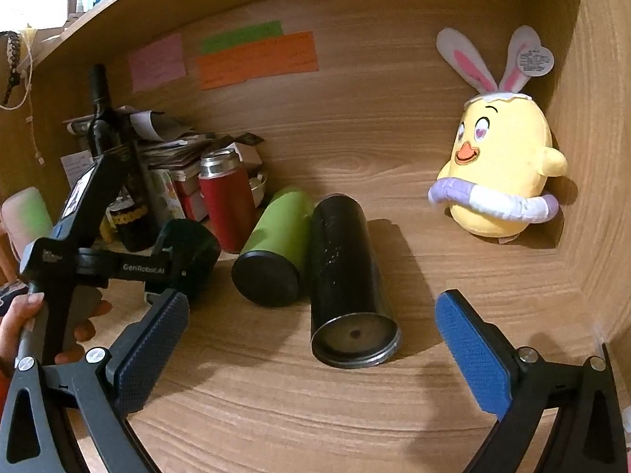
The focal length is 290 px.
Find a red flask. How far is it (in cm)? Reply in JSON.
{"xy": [223, 180], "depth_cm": 32.9}
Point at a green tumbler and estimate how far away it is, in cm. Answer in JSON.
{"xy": [268, 271], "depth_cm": 25.4}
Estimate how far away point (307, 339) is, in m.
0.232
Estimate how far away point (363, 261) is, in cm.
22.9
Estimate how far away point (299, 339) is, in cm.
23.3
